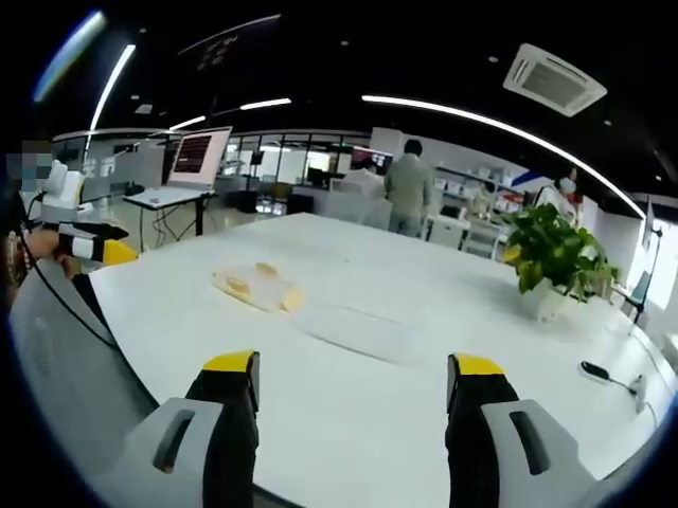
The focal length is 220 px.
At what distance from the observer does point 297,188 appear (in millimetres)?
4984

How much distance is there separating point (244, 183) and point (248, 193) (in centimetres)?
46.1

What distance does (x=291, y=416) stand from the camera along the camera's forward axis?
7.48 inches

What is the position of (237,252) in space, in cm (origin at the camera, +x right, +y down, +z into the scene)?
(-31.4, -1.5, 59.1)

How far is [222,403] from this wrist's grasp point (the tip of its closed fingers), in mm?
89

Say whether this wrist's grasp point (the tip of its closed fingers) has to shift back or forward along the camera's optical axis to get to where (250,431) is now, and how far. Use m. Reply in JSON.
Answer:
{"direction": "back", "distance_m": 0.064}

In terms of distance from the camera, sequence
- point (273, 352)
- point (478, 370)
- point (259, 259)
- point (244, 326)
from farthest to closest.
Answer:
point (259, 259)
point (244, 326)
point (273, 352)
point (478, 370)

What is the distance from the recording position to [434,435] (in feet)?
0.59

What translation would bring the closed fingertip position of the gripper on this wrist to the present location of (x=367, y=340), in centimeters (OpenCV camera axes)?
(2.0, 7.7, 21.5)

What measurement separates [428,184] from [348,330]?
2.29 metres

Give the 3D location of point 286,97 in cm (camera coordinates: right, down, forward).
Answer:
(-143.3, -377.3, 416.6)

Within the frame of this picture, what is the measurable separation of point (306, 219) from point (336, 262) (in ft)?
1.96

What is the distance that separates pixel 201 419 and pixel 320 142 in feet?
19.71

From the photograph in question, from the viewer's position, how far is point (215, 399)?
0.197 ft

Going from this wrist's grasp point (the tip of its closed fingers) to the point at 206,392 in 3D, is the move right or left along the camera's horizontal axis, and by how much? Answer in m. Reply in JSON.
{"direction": "left", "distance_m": 0.066}

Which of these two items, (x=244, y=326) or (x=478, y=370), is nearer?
(x=478, y=370)

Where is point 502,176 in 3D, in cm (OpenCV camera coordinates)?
(417.2, -219.5, 468.8)

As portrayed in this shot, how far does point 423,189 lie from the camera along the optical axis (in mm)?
2272

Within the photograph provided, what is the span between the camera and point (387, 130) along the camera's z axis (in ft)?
16.32

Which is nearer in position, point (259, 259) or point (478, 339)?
point (478, 339)

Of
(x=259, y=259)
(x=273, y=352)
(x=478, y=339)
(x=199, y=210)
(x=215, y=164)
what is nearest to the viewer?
(x=273, y=352)

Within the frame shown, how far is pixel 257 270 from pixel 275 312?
0.476 ft

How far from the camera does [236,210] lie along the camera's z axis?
4.64 metres

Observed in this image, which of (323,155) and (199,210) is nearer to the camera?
(199,210)

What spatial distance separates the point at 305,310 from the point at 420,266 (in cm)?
47.6

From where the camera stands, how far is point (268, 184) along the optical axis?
4.84m

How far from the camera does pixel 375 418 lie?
0.20 m
